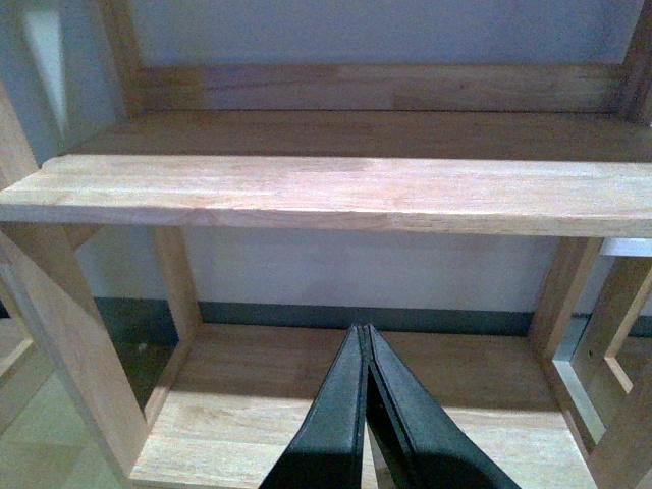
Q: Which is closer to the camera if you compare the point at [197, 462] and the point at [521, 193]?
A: The point at [521, 193]
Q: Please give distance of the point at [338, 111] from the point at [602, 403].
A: About 61.8 centimetres
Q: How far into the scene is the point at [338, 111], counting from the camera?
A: About 52.4 centimetres
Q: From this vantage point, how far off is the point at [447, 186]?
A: About 32.4 centimetres
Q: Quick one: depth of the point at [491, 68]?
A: About 48.7 centimetres
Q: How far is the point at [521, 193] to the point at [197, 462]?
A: About 53.1 centimetres
